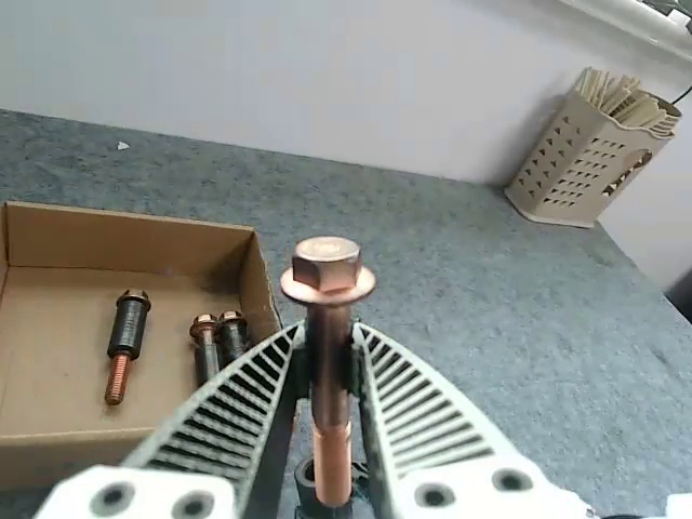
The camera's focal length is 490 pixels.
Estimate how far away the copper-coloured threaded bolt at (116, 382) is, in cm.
27.9
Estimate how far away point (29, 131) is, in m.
0.407
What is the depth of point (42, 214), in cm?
28.9
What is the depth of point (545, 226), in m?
0.662
